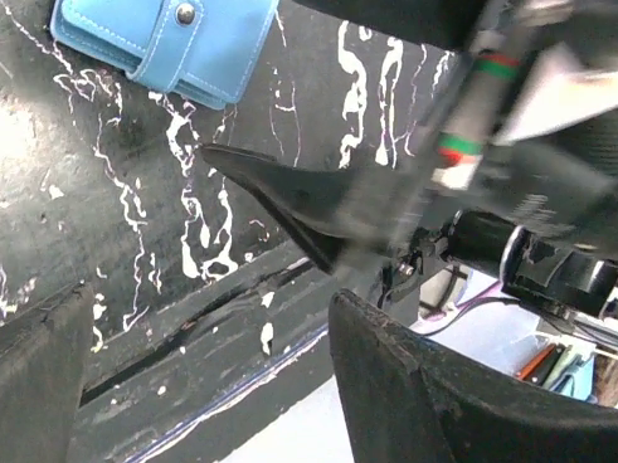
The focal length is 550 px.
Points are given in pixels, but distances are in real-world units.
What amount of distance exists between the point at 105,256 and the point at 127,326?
50 mm

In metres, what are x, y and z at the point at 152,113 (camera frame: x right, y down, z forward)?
(-0.081, -0.061, 0.273)

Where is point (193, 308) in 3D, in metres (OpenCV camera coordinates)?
(-0.075, 0.050, 0.343)

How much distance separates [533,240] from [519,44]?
33.9 cm

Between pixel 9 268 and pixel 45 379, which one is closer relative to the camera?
pixel 45 379

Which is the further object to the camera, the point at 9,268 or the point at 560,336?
the point at 560,336

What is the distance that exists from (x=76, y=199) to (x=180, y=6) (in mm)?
105

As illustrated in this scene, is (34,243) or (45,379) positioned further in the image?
(34,243)

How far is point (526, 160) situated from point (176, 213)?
0.191 metres

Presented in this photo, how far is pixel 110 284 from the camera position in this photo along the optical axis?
0.945 feet

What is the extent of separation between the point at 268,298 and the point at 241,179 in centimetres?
18.1

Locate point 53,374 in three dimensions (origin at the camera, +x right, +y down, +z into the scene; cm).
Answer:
(-5.4, 3.1, 10.9)

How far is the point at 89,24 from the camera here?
0.218m

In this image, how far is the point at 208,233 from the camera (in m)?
0.327

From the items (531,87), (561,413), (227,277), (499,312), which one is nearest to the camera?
(561,413)

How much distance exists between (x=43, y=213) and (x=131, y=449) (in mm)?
181

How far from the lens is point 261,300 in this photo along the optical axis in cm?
38.7

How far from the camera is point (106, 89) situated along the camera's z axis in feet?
0.821

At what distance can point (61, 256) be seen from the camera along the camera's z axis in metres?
0.261

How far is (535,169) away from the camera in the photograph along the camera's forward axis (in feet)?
0.579

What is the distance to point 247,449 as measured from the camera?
0.428 m

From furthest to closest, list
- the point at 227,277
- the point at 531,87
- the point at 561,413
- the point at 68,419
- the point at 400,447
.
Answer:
the point at 227,277 > the point at 531,87 > the point at 68,419 > the point at 400,447 > the point at 561,413

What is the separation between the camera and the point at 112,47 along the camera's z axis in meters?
0.235
